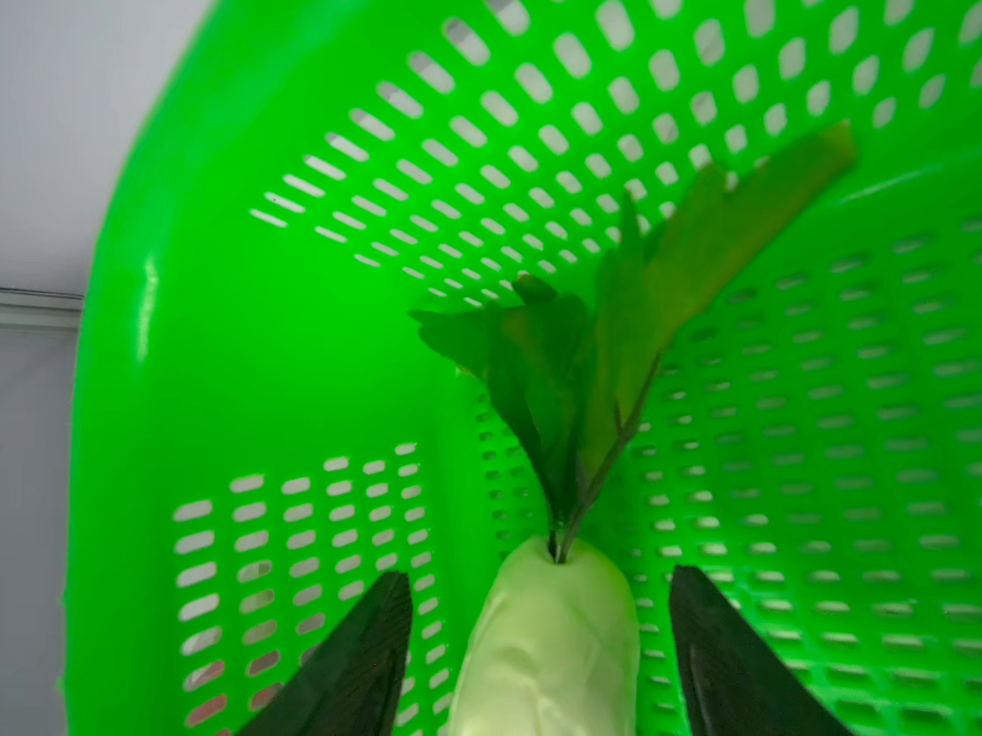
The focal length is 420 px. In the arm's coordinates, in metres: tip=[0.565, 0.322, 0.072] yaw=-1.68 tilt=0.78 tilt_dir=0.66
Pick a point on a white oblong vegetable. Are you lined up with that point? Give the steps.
White oblong vegetable: pixel (549, 672)
Where the gripper would land if lowered straight down: (571, 559)
Error right in the picture ≈ 0.005 m, after correcting for the viewing angle (in raw pixels, the point is left of the landing spot)
Error up in the picture ≈ -0.016 m
Picture right, in the arm's axes = (cos(yaw), sin(yaw)) = (cos(-1.68), sin(-1.68)) = (-0.109, -0.994)
Picture up, in the arm's axes = (-sin(yaw), cos(yaw)) = (0.994, -0.109)
Move = error right × picture right + error up × picture up = 0.005 × (-0.109, -0.994) + (-0.016) × (0.994, -0.109) = (-0.016, -0.003) m
Goal = tip + move = (0.565, 0.322) + (-0.016, -0.003) = (0.549, 0.319) m
Length of the move = √((-0.016)² + (-0.003)²) = 0.016 m
Lined up (within 0.02 m)? 0.016 < 0.02, so yes
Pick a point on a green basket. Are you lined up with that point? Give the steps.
Green basket: pixel (886, 454)
Where the gripper would land if lowered straight down: (571, 559)
Error right in the picture ≈ 0.067 m
Error up in the picture ≈ 0.029 m
Picture right, in the arm's axes = (cos(yaw), sin(yaw)) = (cos(-1.68), sin(-1.68)) = (-0.109, -0.994)
Picture up, in the arm's axes = (-sin(yaw), cos(yaw)) = (0.994, -0.109)
Move = error right × picture right + error up × picture up = 0.067 × (-0.109, -0.994) + 0.029 × (0.994, -0.109) = (0.022, -0.070) m
Goal = tip + move = (0.565, 0.322) + (0.022, -0.070) = (0.587, 0.252) m
Length of the move = √(0.022² + (-0.070)²) = 0.073 m
Lined up (within 0.02 m)? 0.073 ≥ 0.02, so no
